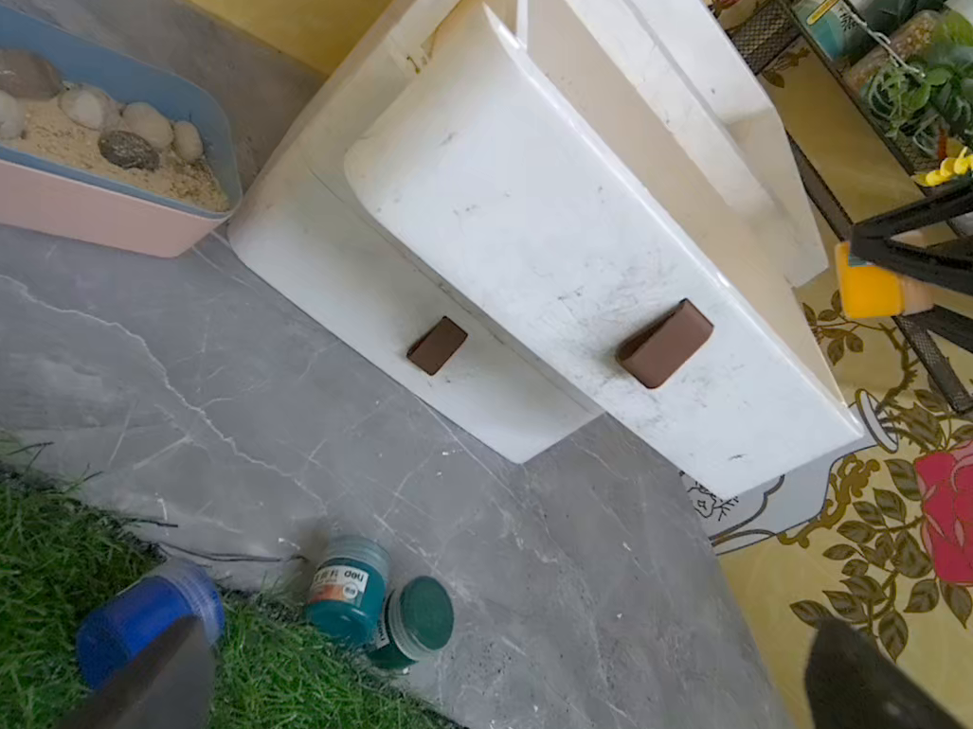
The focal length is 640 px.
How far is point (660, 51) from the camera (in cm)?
31.0
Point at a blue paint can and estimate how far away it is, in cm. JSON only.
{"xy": [176, 592], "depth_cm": 21.8}
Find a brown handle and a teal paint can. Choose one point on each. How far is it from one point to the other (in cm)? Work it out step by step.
Brown handle: pixel (662, 347), depth ~ 25.5 cm
Teal paint can: pixel (347, 592), depth ~ 27.9 cm
Offset in the image plane ~ 16.7 cm
Depth offset = 27.9 - 25.5 = 2.4 cm
Distance = sqrt(offset in the image plane**2 + depth offset**2) = sqrt(16.7**2 + 2.4**2) = 16.9 cm
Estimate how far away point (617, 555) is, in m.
0.524
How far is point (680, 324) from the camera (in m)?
0.252
